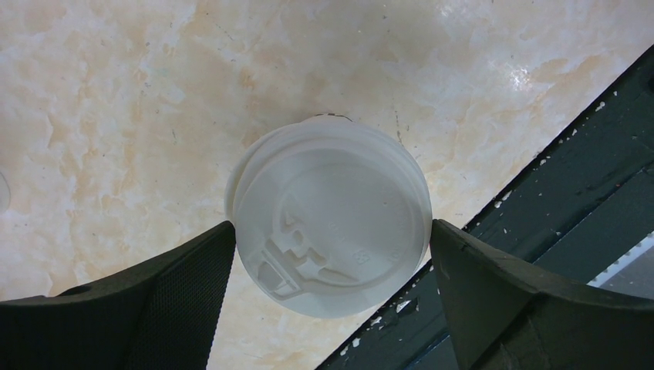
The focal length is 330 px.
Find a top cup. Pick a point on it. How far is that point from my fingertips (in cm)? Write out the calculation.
Where the fingertips would meet: pixel (332, 228), depth ≈ 14.9 cm
Top cup: pixel (328, 204), depth ≈ 12.8 cm
Ahead = object depth − fingertip depth = 12.8 − 14.9 = -2.1 cm
Right of the fingertips ≈ -0.2 cm
Down from the fingertips ≈ -1.2 cm
Total distance = √(ahead² + right² + down²) = √((-2.1)² + (-0.2)² + (-1.2)²) = 2.4 cm
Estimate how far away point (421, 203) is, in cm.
13.3
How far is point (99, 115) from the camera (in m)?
0.251
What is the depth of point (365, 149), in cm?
12.4
